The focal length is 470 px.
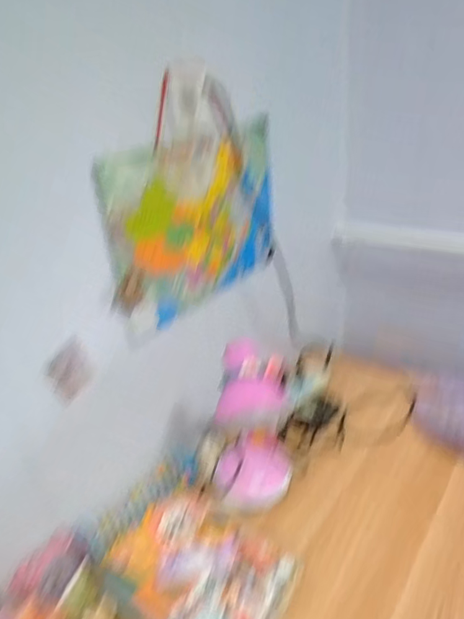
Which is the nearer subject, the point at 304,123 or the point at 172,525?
the point at 172,525

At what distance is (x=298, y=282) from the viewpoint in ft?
4.620

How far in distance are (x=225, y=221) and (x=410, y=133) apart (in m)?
0.456

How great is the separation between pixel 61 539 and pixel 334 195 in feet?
3.119

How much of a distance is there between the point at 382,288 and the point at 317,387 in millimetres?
417

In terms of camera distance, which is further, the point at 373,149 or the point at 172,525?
the point at 373,149

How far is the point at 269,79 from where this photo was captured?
972 millimetres

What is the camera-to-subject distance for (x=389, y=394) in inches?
42.88

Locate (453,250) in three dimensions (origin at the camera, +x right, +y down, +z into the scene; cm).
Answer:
(55.9, -14.9, 119.2)

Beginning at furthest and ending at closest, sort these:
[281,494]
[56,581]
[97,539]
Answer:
[281,494] > [97,539] > [56,581]

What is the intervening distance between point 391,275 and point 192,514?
0.843 m

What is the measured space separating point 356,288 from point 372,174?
1.183ft

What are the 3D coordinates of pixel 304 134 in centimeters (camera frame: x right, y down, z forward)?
(16.6, -39.8, 107.7)

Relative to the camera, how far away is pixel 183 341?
1.011m

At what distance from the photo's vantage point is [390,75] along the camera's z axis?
87.0 centimetres

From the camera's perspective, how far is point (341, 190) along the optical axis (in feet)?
3.869

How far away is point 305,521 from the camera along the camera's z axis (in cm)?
85.2

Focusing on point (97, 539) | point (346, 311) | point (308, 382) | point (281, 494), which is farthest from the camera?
point (346, 311)

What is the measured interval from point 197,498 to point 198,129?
632 mm

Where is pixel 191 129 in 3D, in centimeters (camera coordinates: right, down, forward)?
(-6.6, -29.0, 76.3)

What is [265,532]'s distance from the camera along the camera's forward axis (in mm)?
824

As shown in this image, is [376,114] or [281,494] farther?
[376,114]

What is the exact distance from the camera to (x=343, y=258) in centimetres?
132.2
